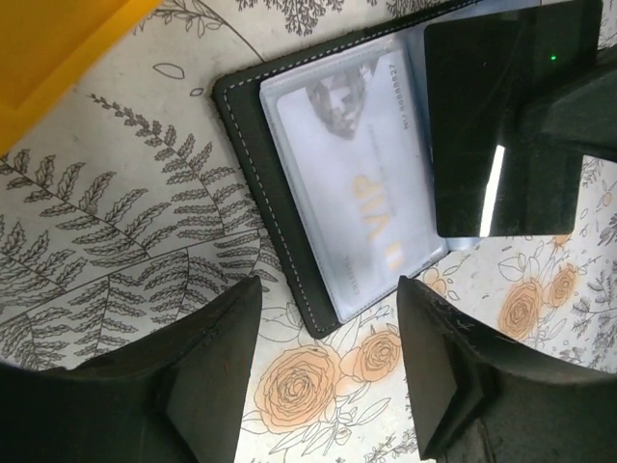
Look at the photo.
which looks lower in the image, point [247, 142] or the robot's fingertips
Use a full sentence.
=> The robot's fingertips are lower in the image.
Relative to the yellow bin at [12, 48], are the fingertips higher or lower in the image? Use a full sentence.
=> The fingertips are lower in the image.
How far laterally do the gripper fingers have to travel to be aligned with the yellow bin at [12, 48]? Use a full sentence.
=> The left-right offset of the yellow bin at [12, 48] with respect to the end effector is 0.055 metres left.
